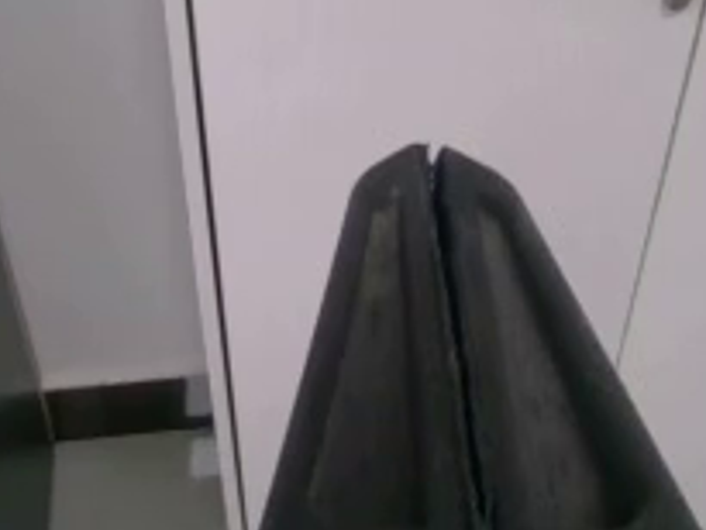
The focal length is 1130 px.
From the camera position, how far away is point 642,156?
65.5 centimetres

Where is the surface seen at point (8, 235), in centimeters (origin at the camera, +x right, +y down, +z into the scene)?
(-30.0, -2.6, 97.9)

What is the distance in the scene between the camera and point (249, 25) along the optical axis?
543 millimetres

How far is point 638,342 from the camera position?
76.9 cm

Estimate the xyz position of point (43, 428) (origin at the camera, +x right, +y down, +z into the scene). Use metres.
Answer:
(-0.298, 0.157, 1.083)

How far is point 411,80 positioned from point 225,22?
111mm

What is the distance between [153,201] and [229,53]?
17.72 inches

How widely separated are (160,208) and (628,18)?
51.0cm

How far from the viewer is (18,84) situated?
34.68 inches

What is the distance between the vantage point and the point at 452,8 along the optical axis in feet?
1.87

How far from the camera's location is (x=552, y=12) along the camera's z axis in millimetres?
581

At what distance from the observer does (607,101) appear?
62.2 centimetres

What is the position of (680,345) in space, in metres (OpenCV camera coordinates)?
(0.228, 0.056, 0.787)

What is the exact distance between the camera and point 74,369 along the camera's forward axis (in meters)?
1.09

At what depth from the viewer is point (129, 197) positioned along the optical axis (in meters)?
0.97
